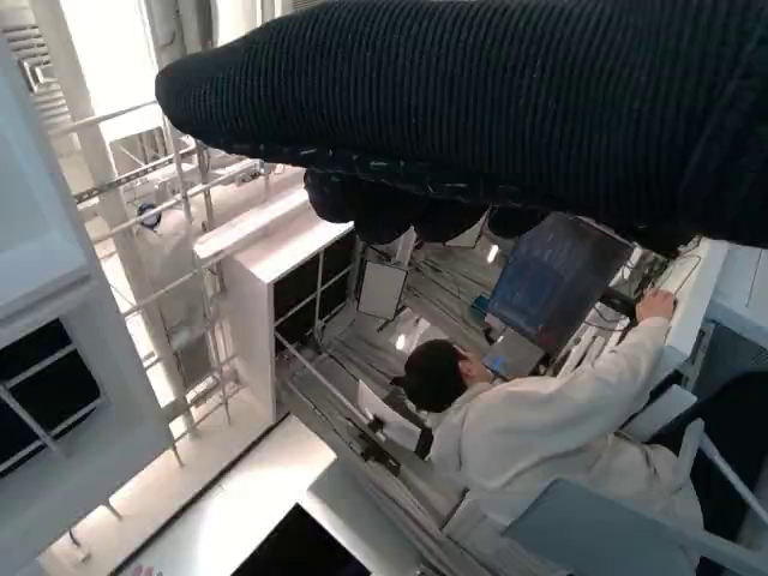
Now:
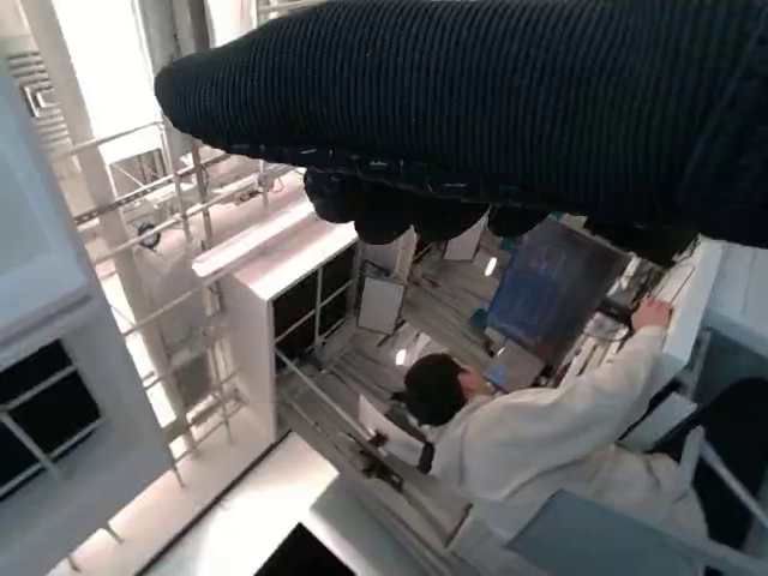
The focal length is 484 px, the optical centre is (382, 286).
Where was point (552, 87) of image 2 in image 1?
on the gripper
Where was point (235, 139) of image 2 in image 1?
on the gripper
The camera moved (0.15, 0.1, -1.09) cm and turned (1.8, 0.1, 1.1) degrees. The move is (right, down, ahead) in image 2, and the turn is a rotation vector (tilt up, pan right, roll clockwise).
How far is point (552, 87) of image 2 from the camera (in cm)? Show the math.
Same point in image 1: it moves with the camera, so can't triangulate
Estimated depth ≈ 5.8 cm
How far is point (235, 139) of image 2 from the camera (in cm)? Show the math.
Same point in image 1: it moves with the camera, so can't triangulate
Estimated depth ≈ 8.4 cm
